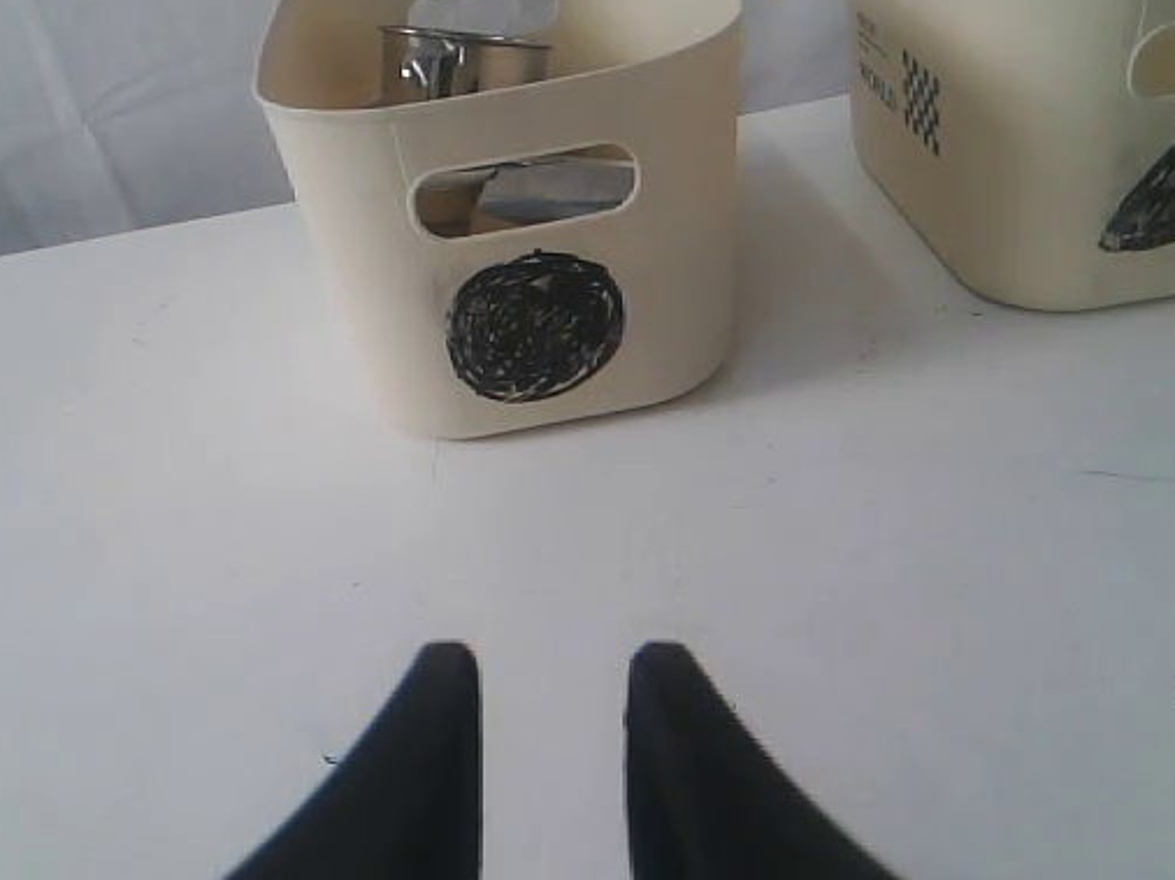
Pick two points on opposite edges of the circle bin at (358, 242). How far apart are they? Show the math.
Actual size ≈ 15.5 cm
Edges: (308, 220), (733, 134)
Size in pixels = √((733 - 308)² + (220 - 134)²) = 434 px
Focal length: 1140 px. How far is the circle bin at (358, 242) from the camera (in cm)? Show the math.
Distance = focal length × actual size / size in pixels = 1140 × 15.5 / 434 = 40.7 cm
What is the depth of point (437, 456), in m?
0.47
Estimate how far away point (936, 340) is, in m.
0.49
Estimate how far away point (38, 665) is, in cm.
39.7
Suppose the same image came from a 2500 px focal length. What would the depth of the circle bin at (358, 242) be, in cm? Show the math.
Distance = focal length × actual size / size in pixels = 2500 × 15.5 / 434 = 89.3 cm
